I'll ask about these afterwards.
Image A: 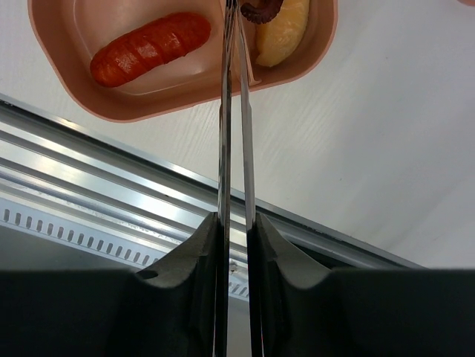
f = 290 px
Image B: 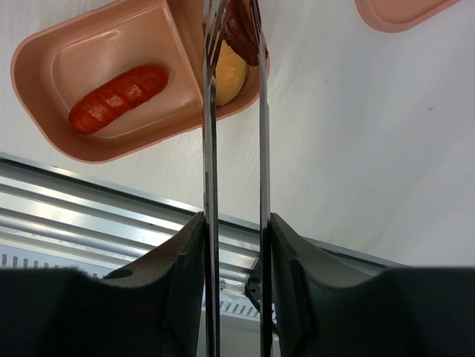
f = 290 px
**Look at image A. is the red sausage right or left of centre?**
left

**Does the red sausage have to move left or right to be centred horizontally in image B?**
right

